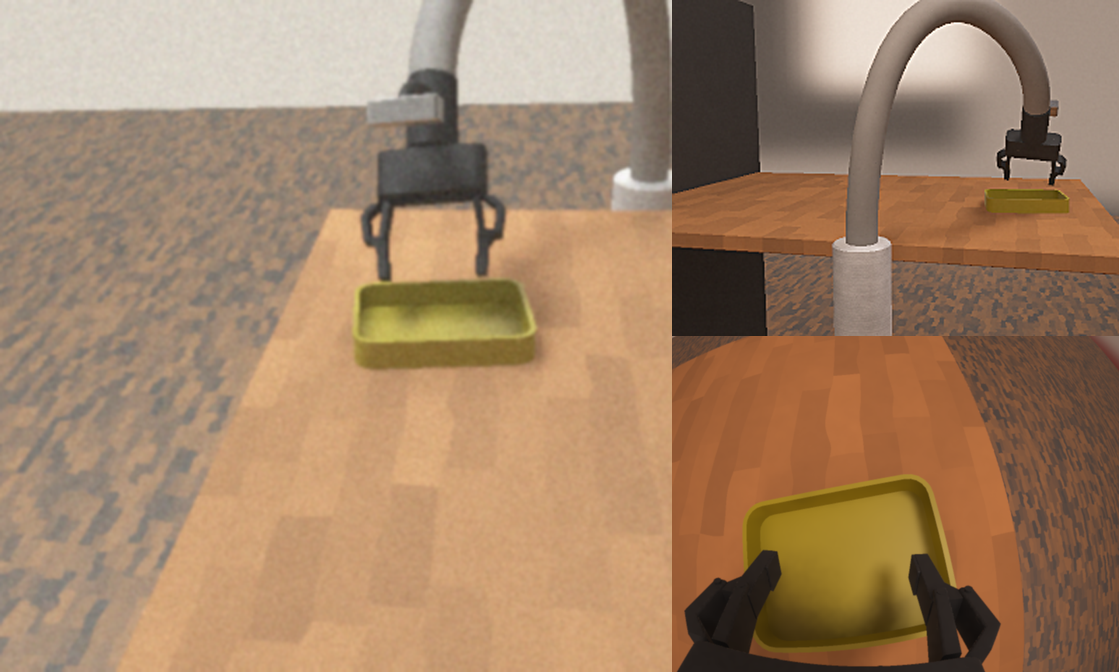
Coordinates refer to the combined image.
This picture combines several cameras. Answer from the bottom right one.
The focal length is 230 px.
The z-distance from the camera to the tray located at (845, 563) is 19.9 centimetres.
